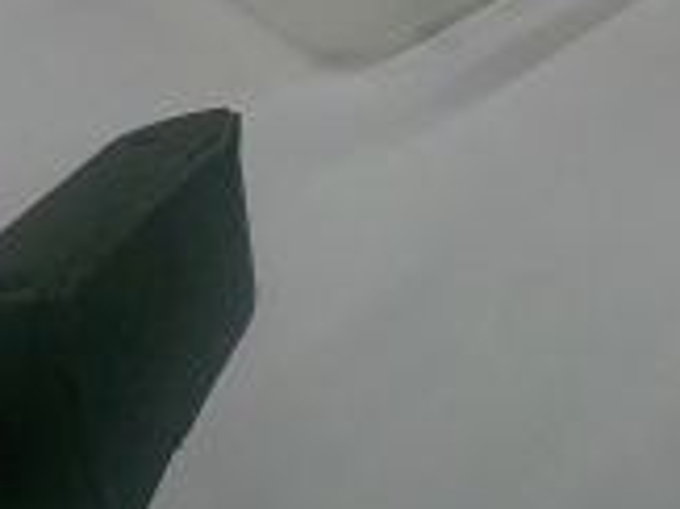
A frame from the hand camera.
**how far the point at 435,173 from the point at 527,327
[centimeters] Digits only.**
5.3

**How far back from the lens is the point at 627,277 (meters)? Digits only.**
0.189

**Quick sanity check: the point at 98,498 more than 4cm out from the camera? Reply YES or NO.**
YES

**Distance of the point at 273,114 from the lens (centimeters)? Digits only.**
24.7

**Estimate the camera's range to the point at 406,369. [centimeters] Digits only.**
18.2

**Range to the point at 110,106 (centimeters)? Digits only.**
26.1

